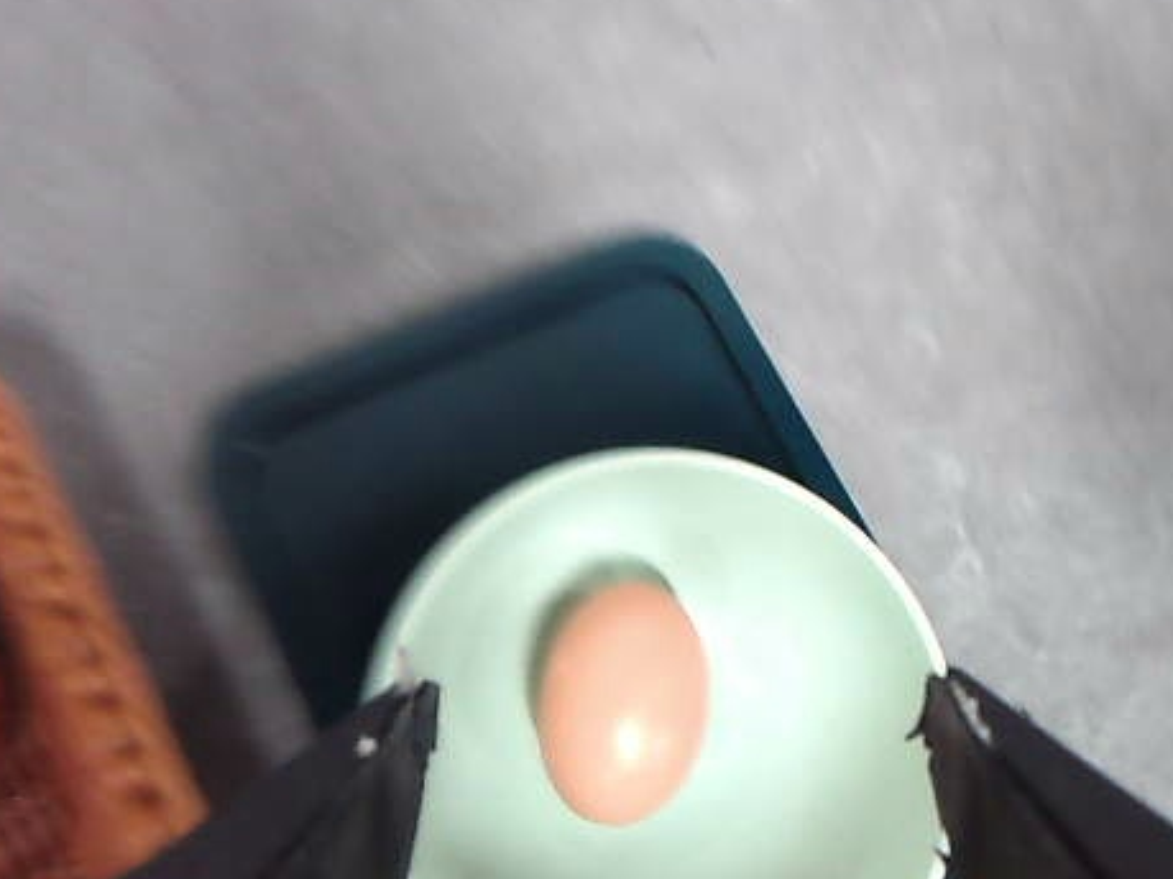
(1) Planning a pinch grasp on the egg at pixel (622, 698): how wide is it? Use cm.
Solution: 4.5cm wide.
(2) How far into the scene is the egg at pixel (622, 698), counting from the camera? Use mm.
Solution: Around 296mm.
